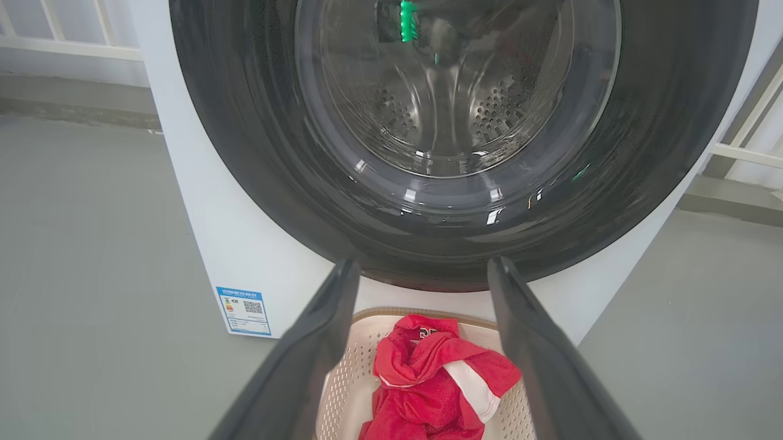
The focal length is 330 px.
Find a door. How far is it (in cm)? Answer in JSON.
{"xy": [259, 147], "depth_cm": 33.3}
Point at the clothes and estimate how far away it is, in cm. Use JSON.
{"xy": [423, 391], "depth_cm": 42.4}
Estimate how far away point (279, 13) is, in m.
0.29
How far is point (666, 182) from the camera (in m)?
0.33
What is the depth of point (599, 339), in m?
0.67
